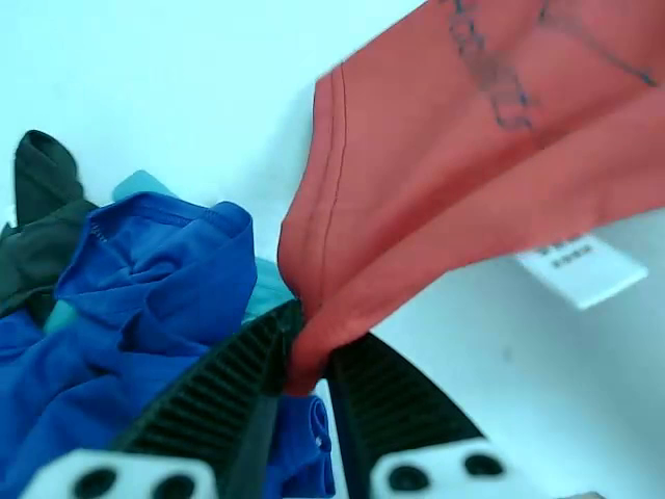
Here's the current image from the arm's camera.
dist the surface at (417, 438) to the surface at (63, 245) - 29 centimetres.
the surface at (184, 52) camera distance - 31 centimetres.
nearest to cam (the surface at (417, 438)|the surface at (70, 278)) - The surface at (417, 438).
